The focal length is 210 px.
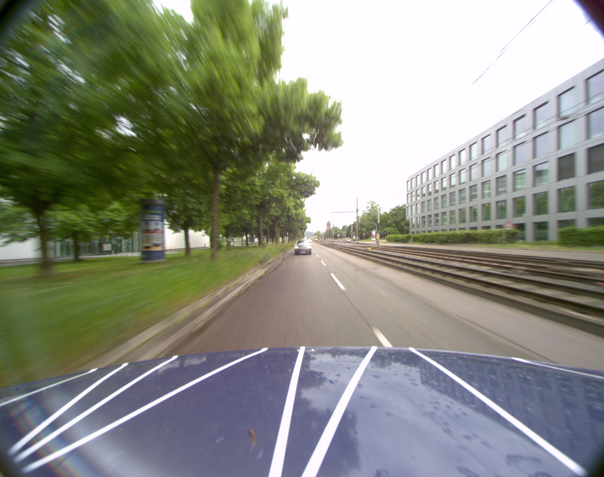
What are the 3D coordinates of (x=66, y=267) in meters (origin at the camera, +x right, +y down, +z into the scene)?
(-16.71, 1.92, 14.99)

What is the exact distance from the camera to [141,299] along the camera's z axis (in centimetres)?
356

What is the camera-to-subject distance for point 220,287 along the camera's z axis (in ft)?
20.1

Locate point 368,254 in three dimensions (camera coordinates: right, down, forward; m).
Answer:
(6.17, 1.34, 20.08)

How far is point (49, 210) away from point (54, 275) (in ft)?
8.98

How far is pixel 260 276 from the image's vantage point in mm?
9593

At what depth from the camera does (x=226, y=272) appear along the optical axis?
282 inches

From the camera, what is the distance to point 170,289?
14.7 ft

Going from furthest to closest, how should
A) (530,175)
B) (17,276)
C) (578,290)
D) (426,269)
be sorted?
(530,175) > (17,276) > (426,269) > (578,290)

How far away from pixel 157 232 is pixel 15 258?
2273cm

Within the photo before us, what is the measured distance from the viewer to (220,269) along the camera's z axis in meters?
7.75

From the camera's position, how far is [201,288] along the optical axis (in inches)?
208

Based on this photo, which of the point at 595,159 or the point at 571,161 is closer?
the point at 595,159

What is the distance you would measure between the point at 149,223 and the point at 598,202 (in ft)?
261

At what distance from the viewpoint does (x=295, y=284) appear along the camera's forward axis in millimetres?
7852

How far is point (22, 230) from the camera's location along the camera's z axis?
1571cm

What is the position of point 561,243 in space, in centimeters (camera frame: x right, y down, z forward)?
(2301, 22, 1890)

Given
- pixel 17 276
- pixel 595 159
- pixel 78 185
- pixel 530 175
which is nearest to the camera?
pixel 78 185

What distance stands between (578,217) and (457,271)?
25588mm

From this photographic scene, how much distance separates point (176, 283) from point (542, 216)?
37951 mm

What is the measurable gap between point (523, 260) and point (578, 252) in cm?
795

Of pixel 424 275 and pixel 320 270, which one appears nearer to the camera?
pixel 424 275

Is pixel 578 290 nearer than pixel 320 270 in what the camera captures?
Yes
